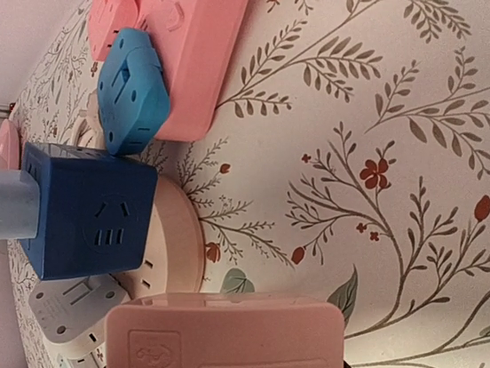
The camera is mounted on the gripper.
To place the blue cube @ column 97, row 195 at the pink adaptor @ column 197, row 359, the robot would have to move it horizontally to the right in the image.
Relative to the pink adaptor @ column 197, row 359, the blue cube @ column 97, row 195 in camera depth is farther.
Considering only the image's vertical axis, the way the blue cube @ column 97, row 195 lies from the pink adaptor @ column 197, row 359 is up.
